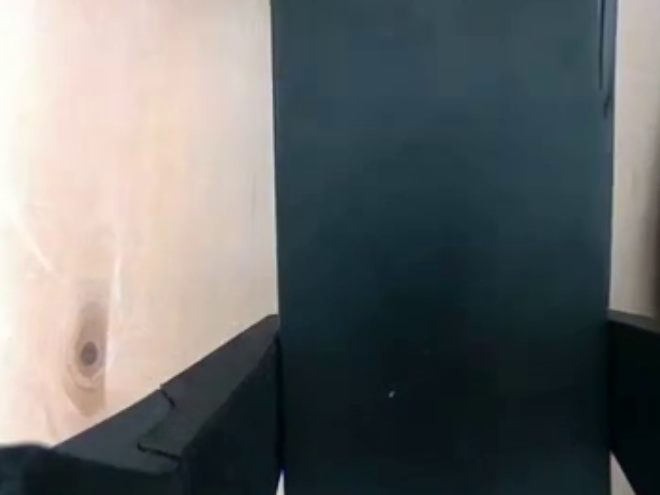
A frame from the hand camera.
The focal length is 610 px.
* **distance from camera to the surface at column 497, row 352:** 0.091 m
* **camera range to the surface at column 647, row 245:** 0.137 m
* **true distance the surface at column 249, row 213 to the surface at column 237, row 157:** 0.014 m
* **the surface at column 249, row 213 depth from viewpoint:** 0.147 m
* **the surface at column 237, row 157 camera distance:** 0.147 m
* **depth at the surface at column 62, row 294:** 0.150 m
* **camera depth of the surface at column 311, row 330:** 0.094 m
